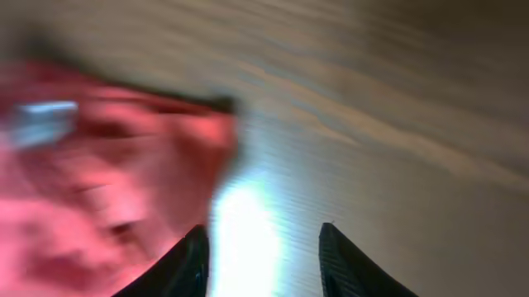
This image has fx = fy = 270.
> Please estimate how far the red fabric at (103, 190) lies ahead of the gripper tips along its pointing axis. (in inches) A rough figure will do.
4 inches
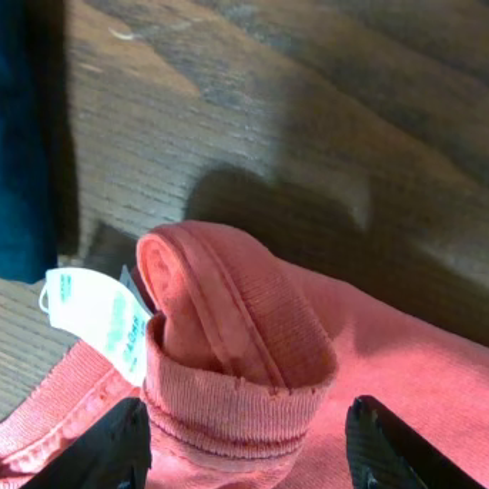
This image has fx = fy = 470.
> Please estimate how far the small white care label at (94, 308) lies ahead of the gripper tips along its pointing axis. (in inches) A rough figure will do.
2 inches
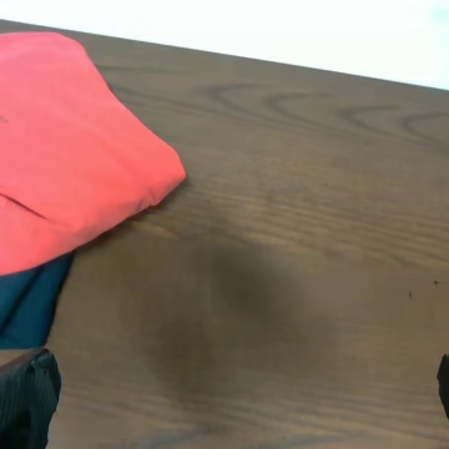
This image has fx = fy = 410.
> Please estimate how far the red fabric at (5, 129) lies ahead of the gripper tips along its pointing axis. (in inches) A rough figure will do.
11 inches
